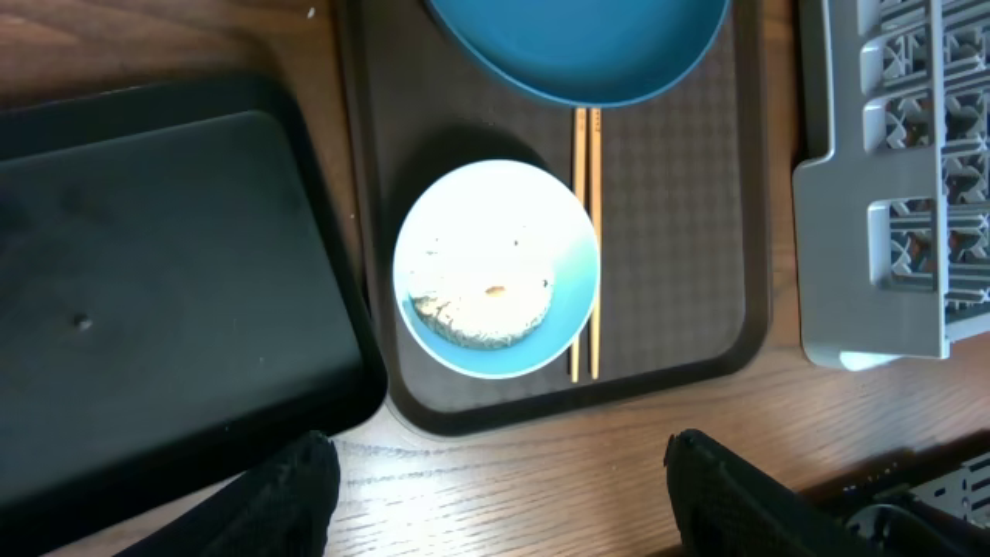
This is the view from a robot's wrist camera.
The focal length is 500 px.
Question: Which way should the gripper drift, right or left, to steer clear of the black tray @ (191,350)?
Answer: Right

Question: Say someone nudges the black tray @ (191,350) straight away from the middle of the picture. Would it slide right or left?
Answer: Left

